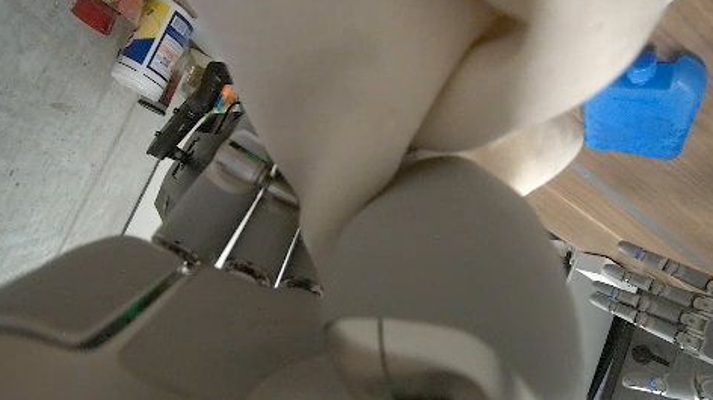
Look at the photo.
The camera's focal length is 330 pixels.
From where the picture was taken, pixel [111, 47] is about 104cm away.
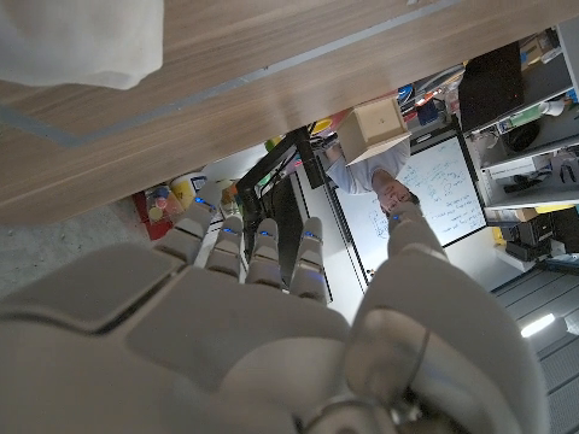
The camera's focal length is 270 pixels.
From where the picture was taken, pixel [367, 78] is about 47cm away.
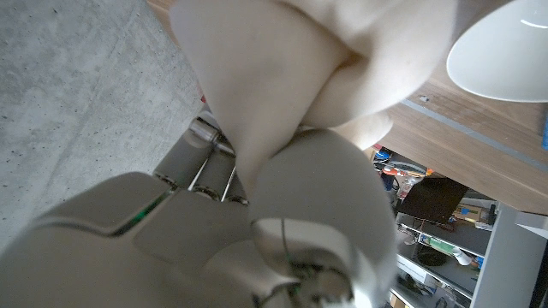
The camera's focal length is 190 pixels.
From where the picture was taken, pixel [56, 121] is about 38cm away.
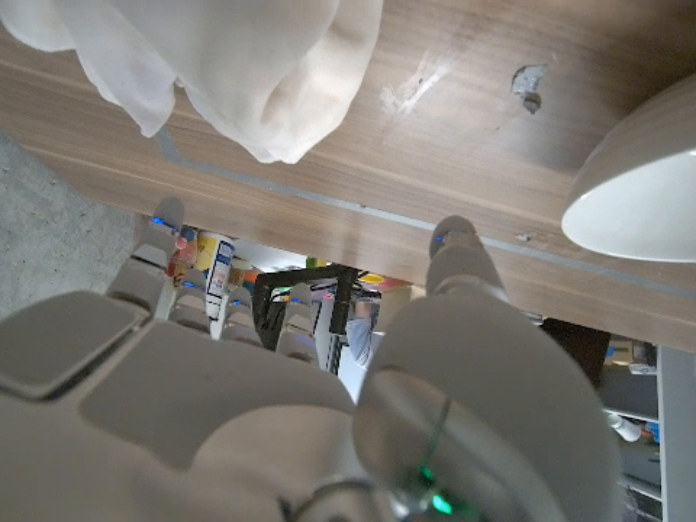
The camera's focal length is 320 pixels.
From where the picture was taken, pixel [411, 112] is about 24cm away.
